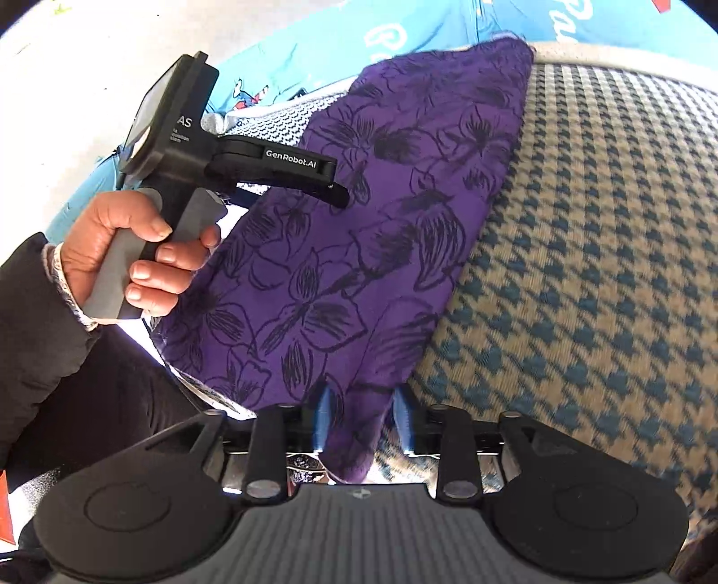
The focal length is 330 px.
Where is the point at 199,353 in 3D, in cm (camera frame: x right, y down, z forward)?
(-12.5, 3.3, 23.8)

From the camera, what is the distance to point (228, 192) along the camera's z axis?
0.721 ft

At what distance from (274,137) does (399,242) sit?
1.323 ft

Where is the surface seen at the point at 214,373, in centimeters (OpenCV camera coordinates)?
(-10.6, 4.5, 22.3)

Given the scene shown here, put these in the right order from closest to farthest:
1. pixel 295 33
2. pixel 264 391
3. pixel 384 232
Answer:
pixel 264 391 → pixel 384 232 → pixel 295 33

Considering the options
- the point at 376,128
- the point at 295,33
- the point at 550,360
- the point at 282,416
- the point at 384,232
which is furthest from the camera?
the point at 295,33

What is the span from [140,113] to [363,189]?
7.33 inches

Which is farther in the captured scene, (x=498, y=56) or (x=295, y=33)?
(x=295, y=33)

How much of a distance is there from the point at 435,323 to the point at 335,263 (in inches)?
3.57

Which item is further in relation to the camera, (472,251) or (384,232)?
(384,232)

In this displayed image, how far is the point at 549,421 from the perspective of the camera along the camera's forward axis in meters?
0.13

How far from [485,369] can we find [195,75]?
238 mm

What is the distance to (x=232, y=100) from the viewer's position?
0.66 m

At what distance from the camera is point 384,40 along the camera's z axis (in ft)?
1.40

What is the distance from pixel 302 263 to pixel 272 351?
0.07m

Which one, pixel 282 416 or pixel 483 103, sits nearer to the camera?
pixel 282 416

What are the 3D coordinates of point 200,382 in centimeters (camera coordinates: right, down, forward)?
(-11.9, 5.3, 22.6)

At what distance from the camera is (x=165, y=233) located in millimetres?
176

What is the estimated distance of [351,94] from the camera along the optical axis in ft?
1.09

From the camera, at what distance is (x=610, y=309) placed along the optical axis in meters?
0.14

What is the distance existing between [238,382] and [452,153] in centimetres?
23.7

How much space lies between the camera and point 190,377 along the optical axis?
0.23 metres

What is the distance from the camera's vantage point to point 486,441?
8.4 cm
